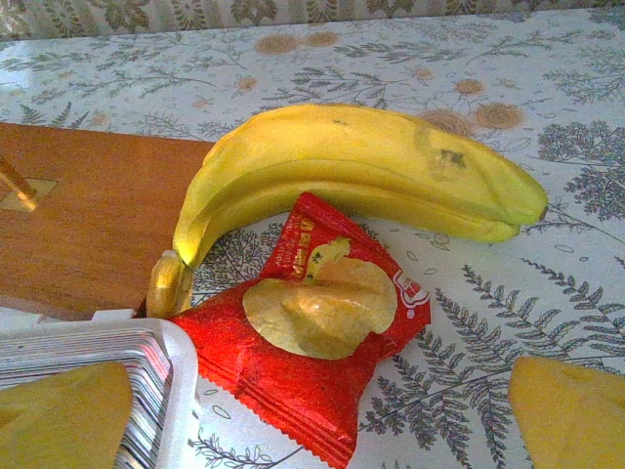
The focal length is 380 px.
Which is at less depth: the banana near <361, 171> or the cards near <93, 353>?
The cards.

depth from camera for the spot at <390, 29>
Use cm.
Around 34.5 centimetres.

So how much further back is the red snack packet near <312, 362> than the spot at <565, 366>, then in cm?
Around 4.5 centimetres.

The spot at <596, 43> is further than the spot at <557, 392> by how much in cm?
Around 22.8 centimetres.

